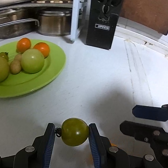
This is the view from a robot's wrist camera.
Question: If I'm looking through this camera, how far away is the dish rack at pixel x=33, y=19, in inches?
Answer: About 13.5 inches.

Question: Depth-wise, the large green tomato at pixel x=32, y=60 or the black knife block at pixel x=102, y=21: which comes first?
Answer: The large green tomato.

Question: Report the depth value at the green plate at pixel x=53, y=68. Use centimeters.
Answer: About 23.5 centimeters.

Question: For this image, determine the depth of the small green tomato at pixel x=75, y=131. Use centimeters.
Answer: About 10.5 centimeters.

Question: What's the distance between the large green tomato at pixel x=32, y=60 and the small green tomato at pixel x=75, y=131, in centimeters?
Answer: About 16.5 centimeters.

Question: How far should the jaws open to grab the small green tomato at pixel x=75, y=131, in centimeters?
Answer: About 2.8 centimeters.

